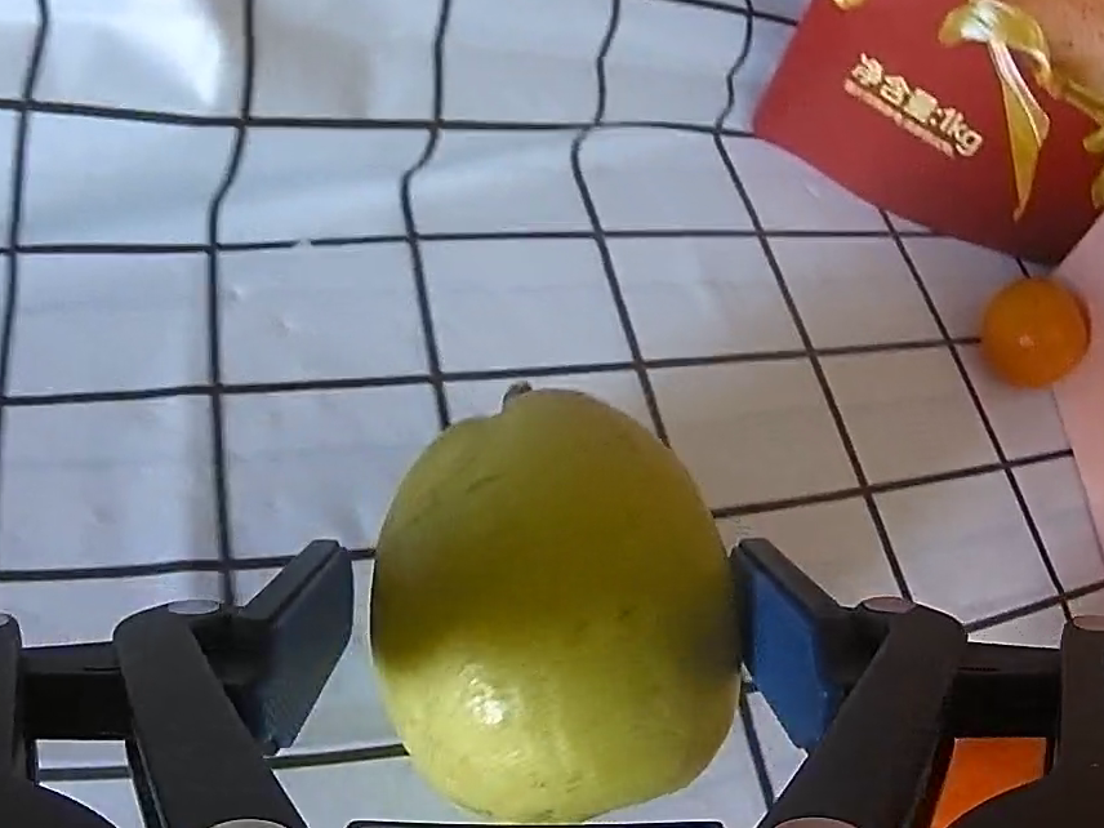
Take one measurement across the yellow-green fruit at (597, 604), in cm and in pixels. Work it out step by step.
Real size ≈ 4.9 cm
Opposite edges: (370, 604), (735, 604)
Apparent size = 735 - 370 = 365 px
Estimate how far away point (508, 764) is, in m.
0.115
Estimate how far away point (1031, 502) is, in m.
0.223
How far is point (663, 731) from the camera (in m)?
0.116
